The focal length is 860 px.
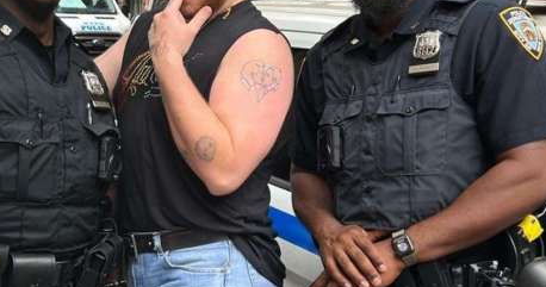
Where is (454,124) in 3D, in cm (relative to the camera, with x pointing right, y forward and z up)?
(40, 191, 4)

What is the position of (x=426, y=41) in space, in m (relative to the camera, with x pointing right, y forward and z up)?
(0.35, 1.98, 0.23)

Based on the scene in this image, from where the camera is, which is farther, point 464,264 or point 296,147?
point 296,147

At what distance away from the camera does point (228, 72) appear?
196 centimetres

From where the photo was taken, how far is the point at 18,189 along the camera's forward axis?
1944 millimetres

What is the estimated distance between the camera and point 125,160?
6.95 feet

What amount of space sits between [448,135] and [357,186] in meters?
0.25

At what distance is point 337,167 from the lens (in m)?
2.05

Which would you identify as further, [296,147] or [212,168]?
[296,147]

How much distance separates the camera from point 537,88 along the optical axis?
6.07 feet

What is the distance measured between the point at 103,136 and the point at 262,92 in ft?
1.35

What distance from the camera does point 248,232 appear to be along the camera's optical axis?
2.07m

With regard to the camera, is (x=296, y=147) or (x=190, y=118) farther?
(x=296, y=147)

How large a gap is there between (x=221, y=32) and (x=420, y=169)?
0.57 m

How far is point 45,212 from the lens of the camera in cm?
199

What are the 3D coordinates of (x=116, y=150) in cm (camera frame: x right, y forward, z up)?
(-38, 207, -2)

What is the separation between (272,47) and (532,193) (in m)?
0.66

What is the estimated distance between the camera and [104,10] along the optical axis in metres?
14.5

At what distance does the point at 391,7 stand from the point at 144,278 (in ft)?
2.90

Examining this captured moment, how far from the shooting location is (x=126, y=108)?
216 cm

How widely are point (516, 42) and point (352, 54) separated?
0.41m
